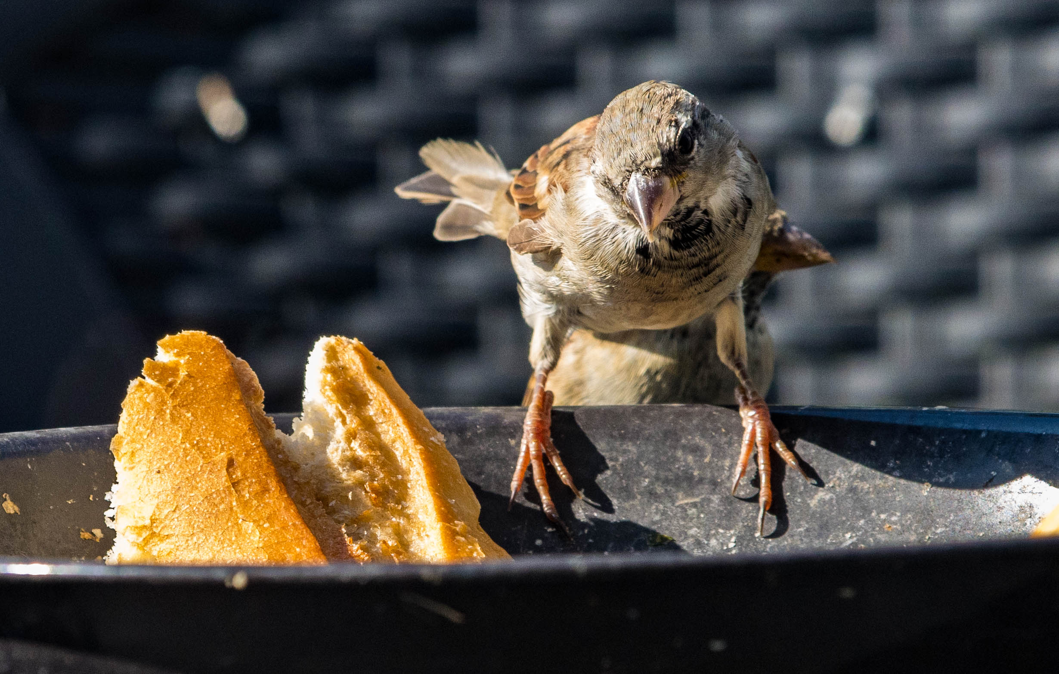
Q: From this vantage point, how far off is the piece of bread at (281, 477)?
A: Around 349mm.
